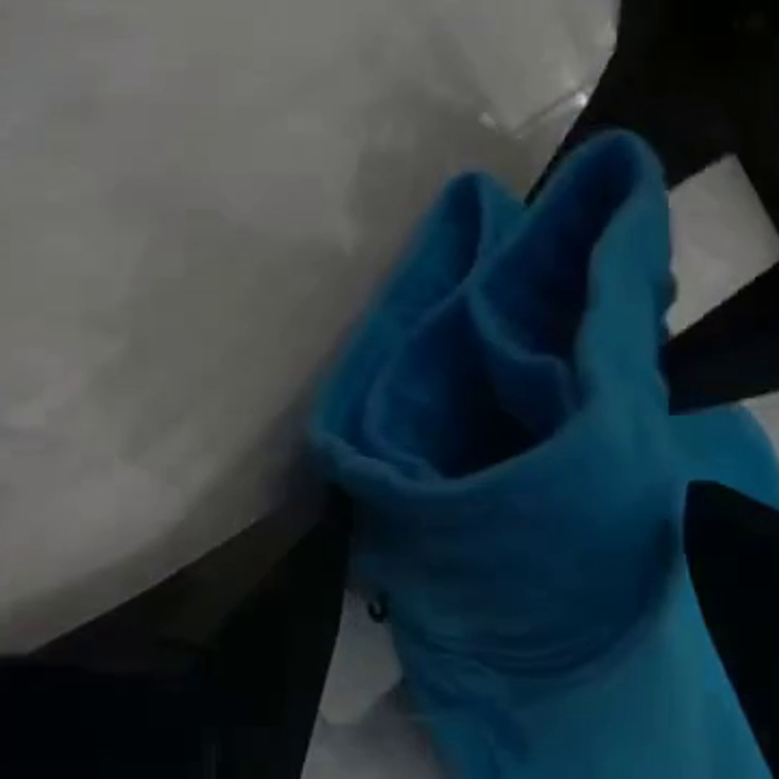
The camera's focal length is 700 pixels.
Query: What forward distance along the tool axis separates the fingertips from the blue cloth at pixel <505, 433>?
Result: Something like 25 mm.
